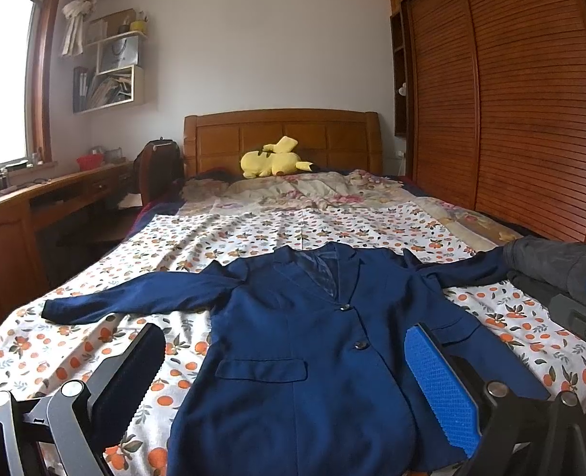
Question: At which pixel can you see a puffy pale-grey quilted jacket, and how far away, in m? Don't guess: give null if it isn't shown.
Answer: null

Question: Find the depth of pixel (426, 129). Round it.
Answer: 1.6 m.

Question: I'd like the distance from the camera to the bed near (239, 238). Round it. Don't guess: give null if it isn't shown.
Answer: 1.0 m.

